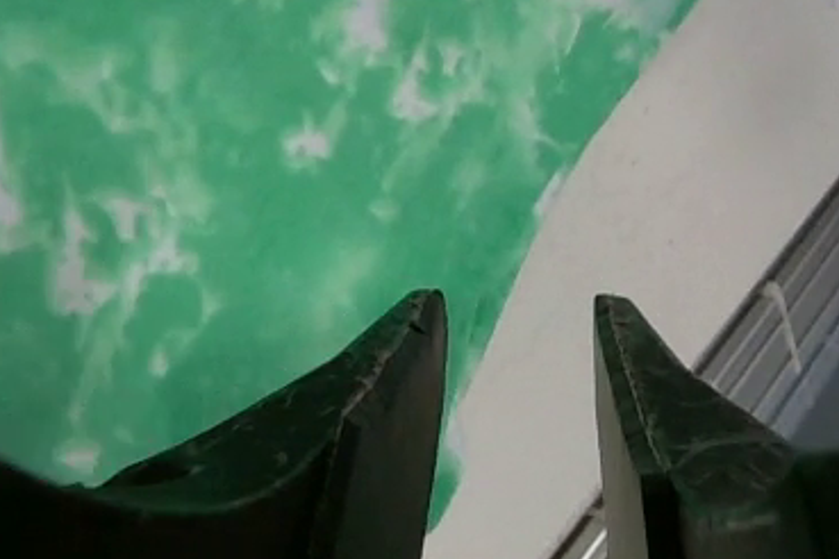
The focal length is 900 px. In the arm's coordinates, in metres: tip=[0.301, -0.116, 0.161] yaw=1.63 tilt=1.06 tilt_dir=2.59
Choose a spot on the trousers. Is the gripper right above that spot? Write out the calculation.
Trousers: pixel (248, 5)
Going straight down, the gripper lands at: (237, 256)
Offset right in the picture ≈ 0.005 m
Offset up in the picture ≈ 0.062 m
Picture right, in the arm's axes = (cos(yaw), sin(yaw)) = (cos(1.63), sin(1.63)) = (-0.059, 0.998)
Picture up, in the arm's axes = (-sin(yaw), cos(yaw)) = (-0.998, -0.059)
Move = offset right × picture right + offset up × picture up = 0.005 × (-0.059, 0.998) + 0.062 × (-0.998, -0.059) = (-0.062, 0.001) m
Target = tip + move = (0.301, -0.116) + (-0.062, 0.001) = (0.239, -0.115) m
Distance to move = √((-0.062)² + 0.001²) = 0.062 m
Lined up (within 0.02 m)? 0.062 ≥ 0.02, so no
